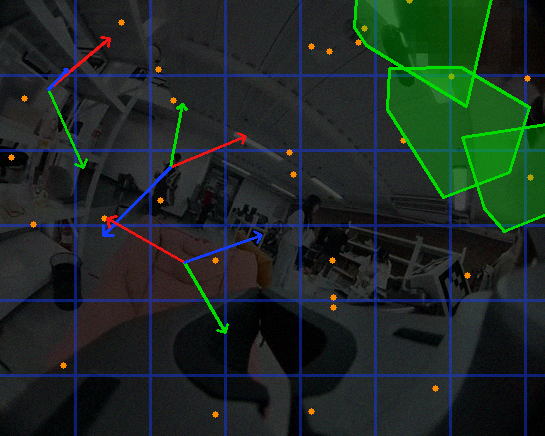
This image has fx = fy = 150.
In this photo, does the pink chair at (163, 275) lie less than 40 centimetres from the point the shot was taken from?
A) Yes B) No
B)

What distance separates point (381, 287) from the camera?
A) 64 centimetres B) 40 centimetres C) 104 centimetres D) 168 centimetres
D)

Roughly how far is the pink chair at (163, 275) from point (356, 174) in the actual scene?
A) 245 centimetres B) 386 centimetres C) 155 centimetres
B)

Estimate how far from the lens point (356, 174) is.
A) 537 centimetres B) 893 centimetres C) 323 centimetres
C)

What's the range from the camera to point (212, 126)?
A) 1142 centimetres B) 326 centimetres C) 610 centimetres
B)

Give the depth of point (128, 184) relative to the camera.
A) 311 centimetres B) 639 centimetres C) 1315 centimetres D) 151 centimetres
A)

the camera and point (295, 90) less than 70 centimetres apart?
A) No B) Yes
A)

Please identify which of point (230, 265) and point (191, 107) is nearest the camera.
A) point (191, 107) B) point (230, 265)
B)

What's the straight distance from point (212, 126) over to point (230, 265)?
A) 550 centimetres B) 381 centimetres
B)

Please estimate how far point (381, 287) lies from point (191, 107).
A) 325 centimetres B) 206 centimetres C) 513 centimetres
C)

